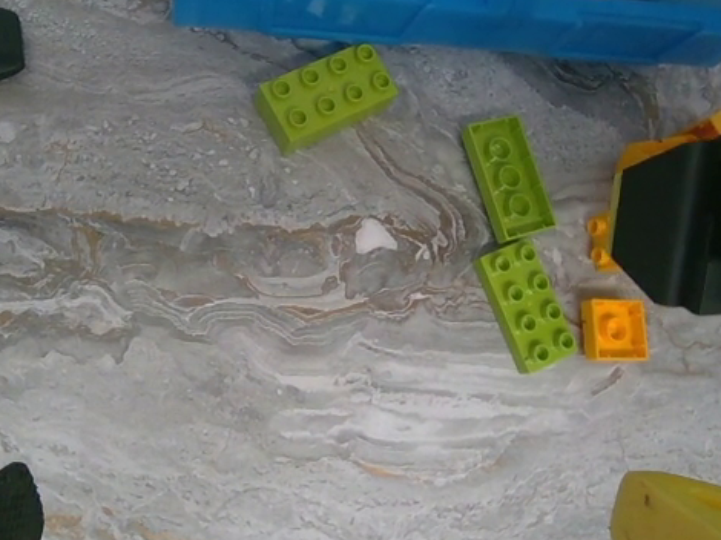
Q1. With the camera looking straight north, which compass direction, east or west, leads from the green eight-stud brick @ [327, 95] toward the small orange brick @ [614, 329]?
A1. East.

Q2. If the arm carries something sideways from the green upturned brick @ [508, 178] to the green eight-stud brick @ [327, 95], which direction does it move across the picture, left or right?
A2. Left.

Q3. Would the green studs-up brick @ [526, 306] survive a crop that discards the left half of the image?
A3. Yes.

